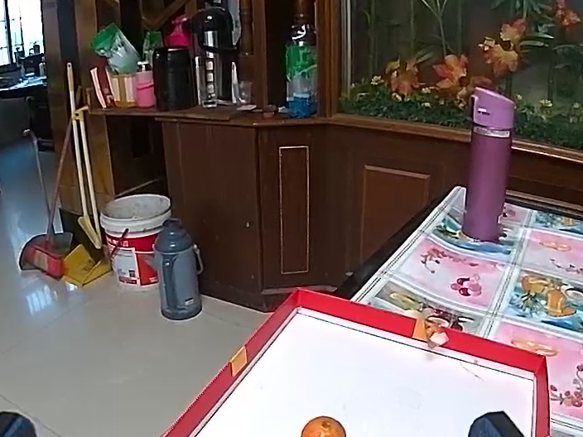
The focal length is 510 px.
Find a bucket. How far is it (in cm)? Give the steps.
Location: (132, 218)
Opposite edges: (122, 284), (138, 194)
Size in pixels = sqrt((138 - 122)^2 + (284 - 194)^2) = 91 px
Actual size ≈ 38.4 cm
Depth = focal length * actual size / size in pixels = 510 * 38.4 / 91 = 215.2 cm
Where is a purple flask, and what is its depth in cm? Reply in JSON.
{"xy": [492, 110], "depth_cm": 62.1}
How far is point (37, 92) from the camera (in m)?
3.870
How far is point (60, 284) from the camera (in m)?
2.170
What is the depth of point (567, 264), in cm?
62.7
